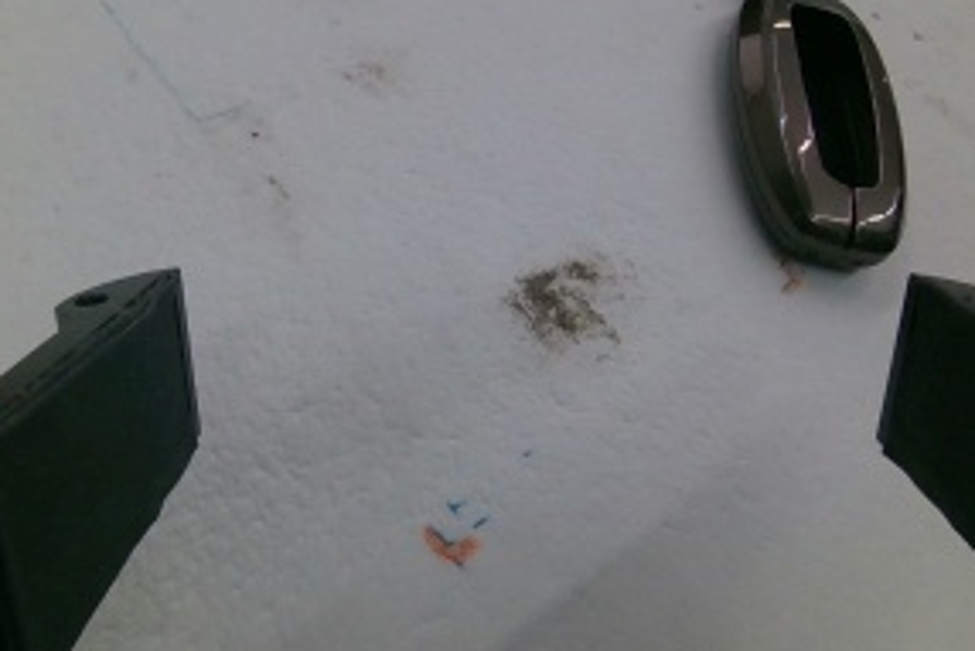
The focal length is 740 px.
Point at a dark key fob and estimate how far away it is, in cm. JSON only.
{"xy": [816, 117], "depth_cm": 17.8}
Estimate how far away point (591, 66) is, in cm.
19.7
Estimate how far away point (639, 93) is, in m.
0.194
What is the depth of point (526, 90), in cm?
18.7
